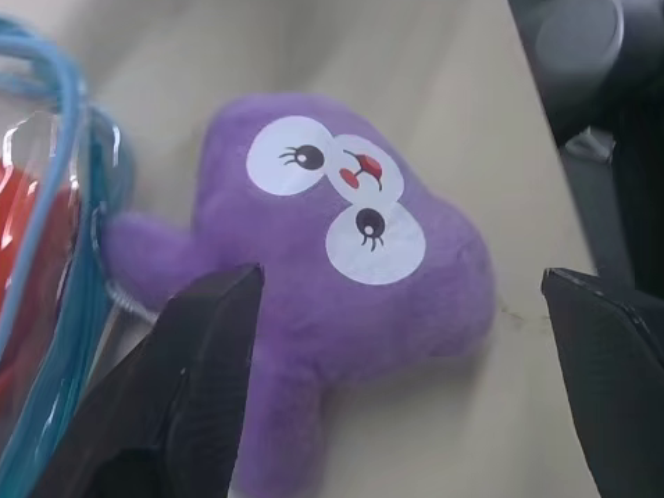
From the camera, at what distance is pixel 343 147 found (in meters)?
0.16

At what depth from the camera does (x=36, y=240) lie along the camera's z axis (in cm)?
15.5

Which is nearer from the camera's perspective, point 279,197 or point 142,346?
point 142,346

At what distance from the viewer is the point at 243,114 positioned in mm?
157

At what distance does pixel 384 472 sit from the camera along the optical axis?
14.2 cm

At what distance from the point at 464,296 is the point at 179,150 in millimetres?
102

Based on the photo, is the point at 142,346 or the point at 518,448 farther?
the point at 518,448

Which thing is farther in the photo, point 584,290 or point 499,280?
point 499,280

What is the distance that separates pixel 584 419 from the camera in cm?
8.4

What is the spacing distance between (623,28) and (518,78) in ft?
0.66

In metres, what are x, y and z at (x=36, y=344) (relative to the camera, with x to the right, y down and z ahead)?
(-0.081, 0.026, 0.154)

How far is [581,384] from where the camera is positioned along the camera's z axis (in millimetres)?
85

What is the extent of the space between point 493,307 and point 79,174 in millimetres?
128

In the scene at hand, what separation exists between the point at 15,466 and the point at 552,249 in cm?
15.9

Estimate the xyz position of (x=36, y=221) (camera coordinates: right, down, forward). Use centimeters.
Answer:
(-8.1, -0.8, 15.6)

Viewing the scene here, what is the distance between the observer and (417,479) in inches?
5.58

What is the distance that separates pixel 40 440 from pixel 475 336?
0.12m

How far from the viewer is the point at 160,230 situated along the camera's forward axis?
6.21 inches

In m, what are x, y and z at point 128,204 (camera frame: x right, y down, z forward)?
(-0.063, -0.014, 0.173)

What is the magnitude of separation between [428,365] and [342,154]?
2.50 inches

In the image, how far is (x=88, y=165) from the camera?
17.0 centimetres
